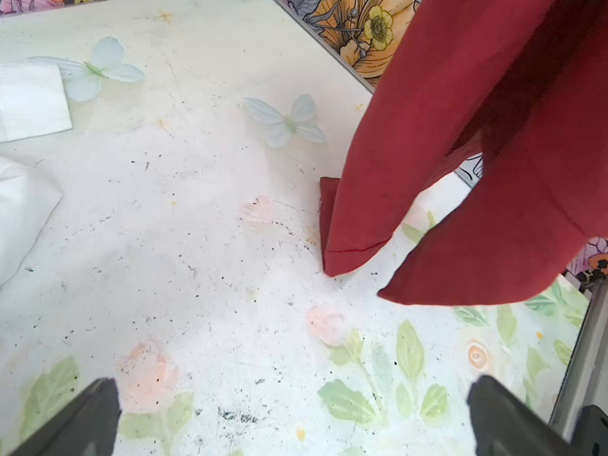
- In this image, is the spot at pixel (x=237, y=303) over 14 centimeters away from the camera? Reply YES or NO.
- YES
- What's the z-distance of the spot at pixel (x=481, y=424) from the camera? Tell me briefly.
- About 9.6 centimeters.
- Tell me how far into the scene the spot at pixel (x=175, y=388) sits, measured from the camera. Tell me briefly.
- Close to 28.8 centimeters.
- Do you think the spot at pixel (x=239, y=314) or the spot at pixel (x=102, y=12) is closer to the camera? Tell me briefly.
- It looks like the spot at pixel (x=239, y=314) is nearer.
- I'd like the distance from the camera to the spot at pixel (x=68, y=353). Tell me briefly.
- Around 27.6 centimeters.
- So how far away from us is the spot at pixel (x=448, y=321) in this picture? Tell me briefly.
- About 40.0 centimeters from the camera.
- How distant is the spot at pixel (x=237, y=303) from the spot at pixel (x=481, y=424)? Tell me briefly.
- approx 26.2 centimeters
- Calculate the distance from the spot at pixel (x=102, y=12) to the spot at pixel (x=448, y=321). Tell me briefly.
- 56.0 centimeters
